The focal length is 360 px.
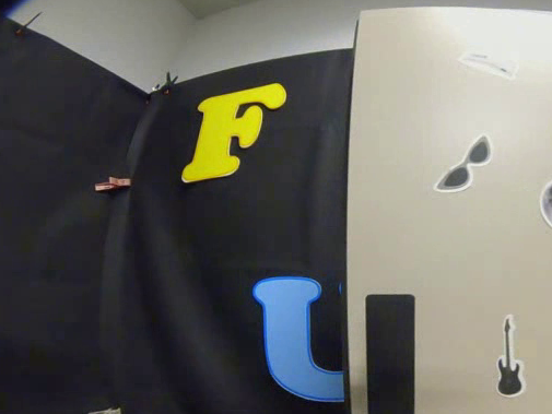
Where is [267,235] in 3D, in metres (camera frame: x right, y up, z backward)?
(-0.020, -0.073, -0.816)

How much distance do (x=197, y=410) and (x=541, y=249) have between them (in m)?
0.916

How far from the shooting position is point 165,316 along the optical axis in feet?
2.861

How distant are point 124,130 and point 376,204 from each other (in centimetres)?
109.9

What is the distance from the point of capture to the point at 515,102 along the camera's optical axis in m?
0.232

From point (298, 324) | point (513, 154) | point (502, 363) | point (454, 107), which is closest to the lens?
point (502, 363)

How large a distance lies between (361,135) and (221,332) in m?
0.689

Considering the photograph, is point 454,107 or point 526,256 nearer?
point 526,256

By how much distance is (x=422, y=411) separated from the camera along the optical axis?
0.606 ft

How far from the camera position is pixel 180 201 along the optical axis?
0.958 metres

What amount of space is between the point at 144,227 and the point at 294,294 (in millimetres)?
508

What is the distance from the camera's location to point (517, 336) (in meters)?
0.175

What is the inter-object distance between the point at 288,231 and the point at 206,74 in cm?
75.3

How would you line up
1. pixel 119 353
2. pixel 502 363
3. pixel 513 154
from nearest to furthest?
1. pixel 502 363
2. pixel 513 154
3. pixel 119 353

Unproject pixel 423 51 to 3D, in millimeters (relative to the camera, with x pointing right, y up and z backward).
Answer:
(121, 178, -290)

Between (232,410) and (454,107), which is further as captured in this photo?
(232,410)

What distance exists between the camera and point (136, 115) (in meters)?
1.164

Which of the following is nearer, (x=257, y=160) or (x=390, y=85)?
(x=390, y=85)

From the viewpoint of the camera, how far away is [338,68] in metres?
0.897

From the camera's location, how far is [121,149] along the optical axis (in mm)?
1092

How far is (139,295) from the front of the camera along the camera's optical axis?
92.5cm

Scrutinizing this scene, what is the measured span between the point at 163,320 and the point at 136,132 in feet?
2.322

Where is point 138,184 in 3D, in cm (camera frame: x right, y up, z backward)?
(-43.3, 10.1, -103.7)
